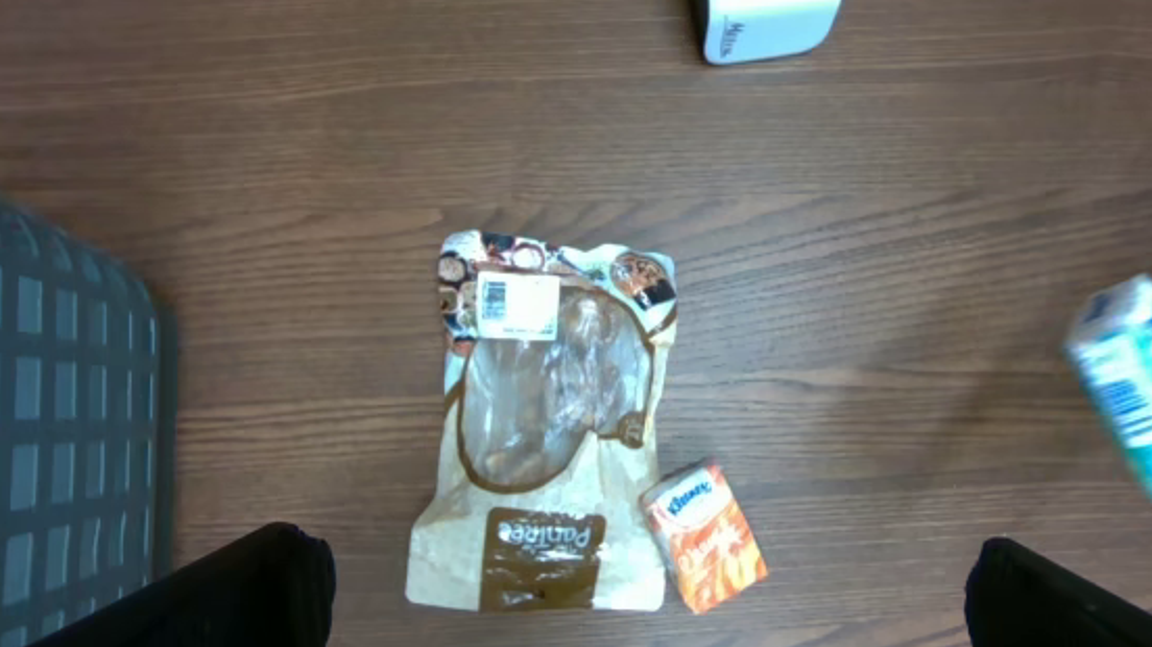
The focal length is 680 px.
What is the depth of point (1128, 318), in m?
0.28
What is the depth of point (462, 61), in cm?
46.3
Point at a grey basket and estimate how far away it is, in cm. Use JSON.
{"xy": [76, 343], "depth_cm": 31.3}
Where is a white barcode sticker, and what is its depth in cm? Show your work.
Position in the image: (516, 301)
Edge pixels: (476, 304), (557, 308)
Size in pixels = sqrt((557 - 476)^2 + (308 - 304)^2) = 81 px
Actual size ≈ 4.9 cm
Distance = focal length * actual size / size in pixels = 680 * 4.9 / 81 = 41.1 cm
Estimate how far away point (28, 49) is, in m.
0.44
